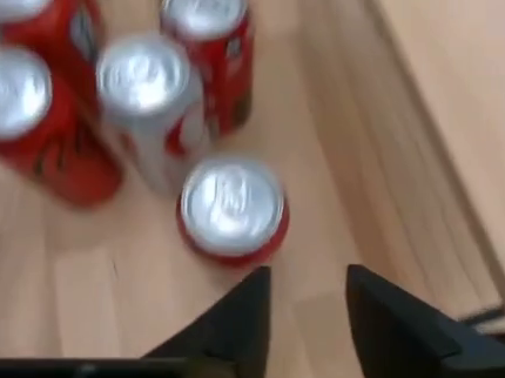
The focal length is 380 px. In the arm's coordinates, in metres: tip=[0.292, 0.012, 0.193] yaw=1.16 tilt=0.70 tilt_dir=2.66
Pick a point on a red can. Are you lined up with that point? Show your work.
Red can: pixel (234, 210)
Spot straight below the gripper: (274, 322)
Gap right in the picture ≈ -0.027 m
Gap up in the picture ≈ 0.048 m
Picture right, in the arm's axes = (cos(yaw), sin(yaw)) = (cos(1.16), sin(1.16)) = (0.399, 0.917)
Picture up, in the arm's axes = (-sin(yaw), cos(yaw)) = (-0.917, 0.399)
Move = gap right × picture right + gap up × picture up = -0.027 × (0.399, 0.917) + 0.048 × (-0.917, 0.399) = (-0.055, -0.006) m
New position = tip + move = (0.292, 0.012) + (-0.055, -0.006) = (0.237, 0.006) m
Length of the move = √((-0.055)² + (-0.006)²) = 0.055 m
Lined up (within 0.02 m)? 0.055 ≥ 0.02, so no
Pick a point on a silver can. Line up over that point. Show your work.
Silver can: pixel (150, 88)
Spot straight below the gripper: (274, 322)
Gap right in the picture ≈ -0.079 m
Gap up in the picture ≈ 0.122 m
Picture right, in the arm's axes = (cos(yaw), sin(yaw)) = (cos(1.16), sin(1.16)) = (0.399, 0.917)
Picture up, in the arm's axes = (-sin(yaw), cos(yaw)) = (-0.917, 0.399)
Move = gap right × picture right + gap up × picture up = -0.079 × (0.399, 0.917) + 0.122 × (-0.917, 0.399) = (-0.143, -0.024) m
New position = tip + move = (0.292, 0.012) + (-0.143, -0.024) = (0.149, -0.012) m
Length of the move = √((-0.143)² + (-0.024)²) = 0.145 m
Lined up already (within 0.02 m)? 0.145 ≥ 0.02, so no
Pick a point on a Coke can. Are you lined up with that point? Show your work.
Coke can: pixel (14, 107)
Spot straight below the gripper: (274, 322)
Gap right in the picture ≈ -0.151 m
Gap up in the picture ≈ 0.104 m
Picture right, in the arm's axes = (cos(yaw), sin(yaw)) = (cos(1.16), sin(1.16)) = (0.399, 0.917)
Picture up, in the arm's axes = (-sin(yaw), cos(yaw)) = (-0.917, 0.399)
Move = gap right × picture right + gap up × picture up = -0.151 × (0.399, 0.917) + 0.104 × (-0.917, 0.399) = (-0.156, -0.097) m
New position = tip + move = (0.292, 0.012) + (-0.156, -0.097) = (0.136, -0.085) m
Length of the move = √((-0.156)² + (-0.097)²) = 0.184 m
Lined up (within 0.02 m)? 0.184 ≥ 0.02, so no
